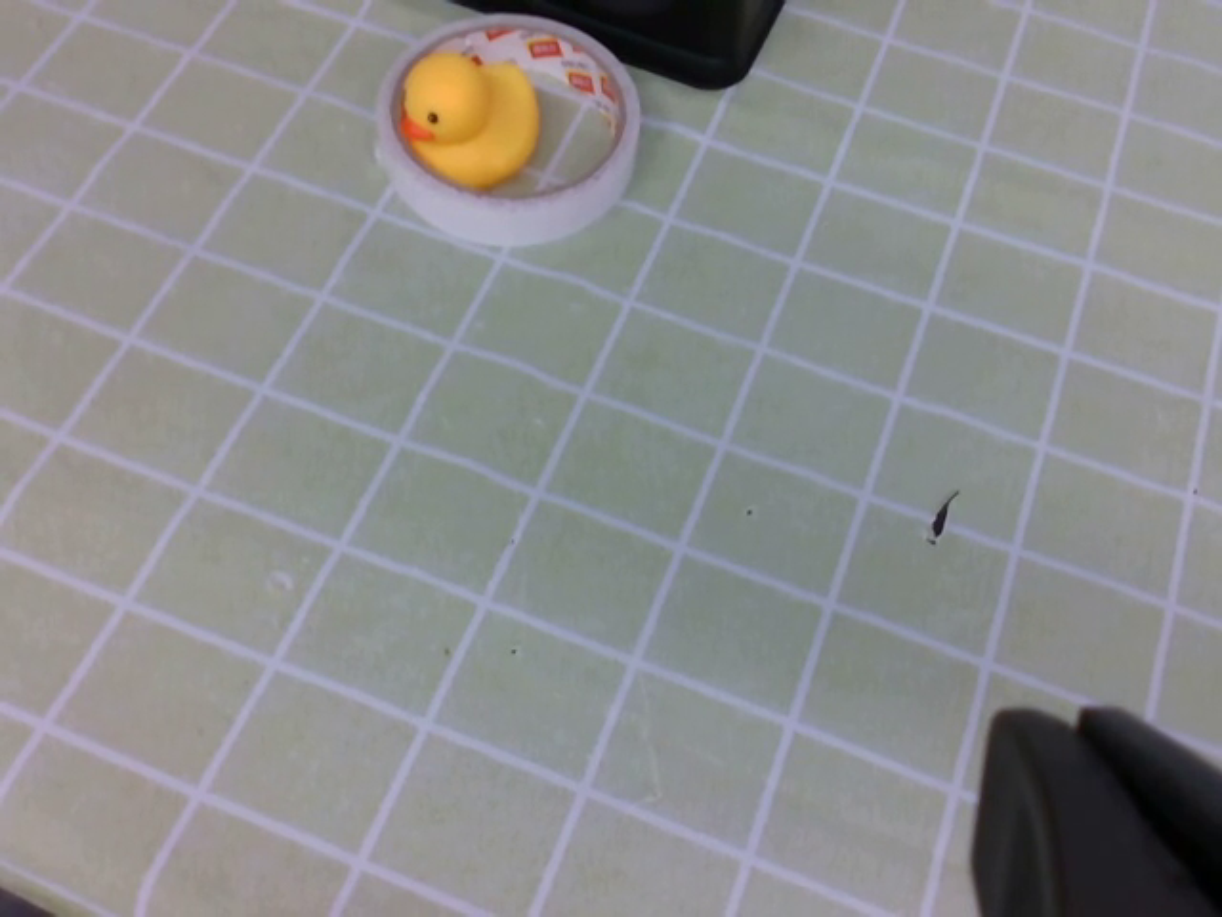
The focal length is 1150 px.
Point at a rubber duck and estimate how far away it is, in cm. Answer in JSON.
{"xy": [468, 115], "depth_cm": 39.0}
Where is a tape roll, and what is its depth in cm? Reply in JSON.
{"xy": [575, 182], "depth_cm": 40.0}
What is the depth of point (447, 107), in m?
0.386
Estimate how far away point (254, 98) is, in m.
0.427
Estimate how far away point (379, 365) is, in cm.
38.2
